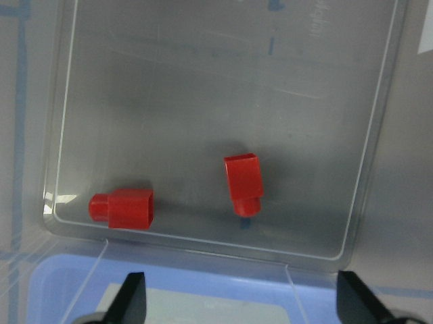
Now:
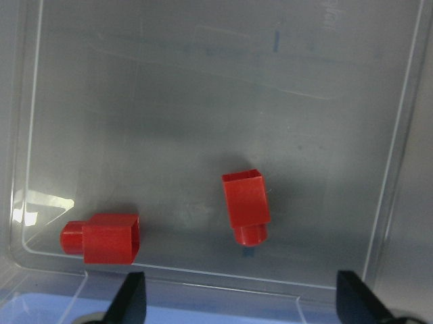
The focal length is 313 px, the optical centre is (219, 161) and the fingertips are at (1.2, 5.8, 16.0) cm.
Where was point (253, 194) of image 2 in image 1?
[250, 172]
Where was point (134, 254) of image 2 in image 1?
[150, 222]
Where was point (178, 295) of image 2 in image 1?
[185, 259]
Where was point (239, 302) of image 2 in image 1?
[236, 266]
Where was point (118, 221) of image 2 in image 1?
[137, 194]
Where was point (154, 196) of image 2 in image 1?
[166, 175]
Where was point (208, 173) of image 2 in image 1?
[211, 156]
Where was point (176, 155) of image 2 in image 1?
[185, 140]
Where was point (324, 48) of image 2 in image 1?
[311, 52]
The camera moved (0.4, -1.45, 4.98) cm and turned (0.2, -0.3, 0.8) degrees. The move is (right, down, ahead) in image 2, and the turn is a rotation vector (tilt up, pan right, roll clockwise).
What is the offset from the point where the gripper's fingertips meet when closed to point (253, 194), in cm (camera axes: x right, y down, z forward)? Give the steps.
In image 1: (250, 172)
Lens distortion: small
Without the rotation = (250, 172) rotated by (-0.2, 0.3, -0.8) degrees = (252, 173)
Shift in y = 173 - 194 = -21 px
Pixels from centre = 173 - 161 = 12 px
Depth = (focal length * move down - pixels from centre * move ahead) / shift = (313 * (-1.45) - 12 * 4.98) / (-21) = (-453.85 - 59.76) / (-21) = -513.61 / (-21) = 24.5 cm
Right of the camera = (x - centre x) * depth / focal length = (253 - 219) * 24.5 / 313 = 2.7 cm
Down from the camera = (y - centre y) * depth / focal length = (194 - 161) * 24.5 / 313 = 2.6 cm
From the fingertips = (right, down, depth) - fingertips = (2.7, 2.6, 24.5) - (1.2, 5.8, 16.0) = (1.5, -3.2, 8.5) cm
Between the fingers? no
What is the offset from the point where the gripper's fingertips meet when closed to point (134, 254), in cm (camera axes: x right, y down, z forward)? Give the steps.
In image 1: (150, 222)
Lens distortion: small
Without the rotation = (150, 222) rotated by (-0.2, 0.3, -0.8) degrees = (153, 224)
Shift in y = 224 - 254 = -30 px
Pixels from centre = 224 - 161 = 63 px
Depth = (focal length * move down - pixels from centre * move ahead) / shift = (313 * (-1.45) - 63 * 4.98) / (-30) = (-453.85 - 313.74) / (-30) = -767.59 / (-30) = 25.6 cm
Right of the camera = (x - centre x) * depth / focal length = (134 - 219) * 25.6 / 313 = -7.0 cm
Down from the camera = (y - centre y) * depth / focal length = (254 - 161) * 25.6 / 313 = 7.6 cm
From the fingertips = (right, down, depth) - fingertips = (-7.0, 7.6, 25.6) - (1.2, 5.8, 16.0) = (-8.2, 1.8, 9.6) cm
Between the fingers? no
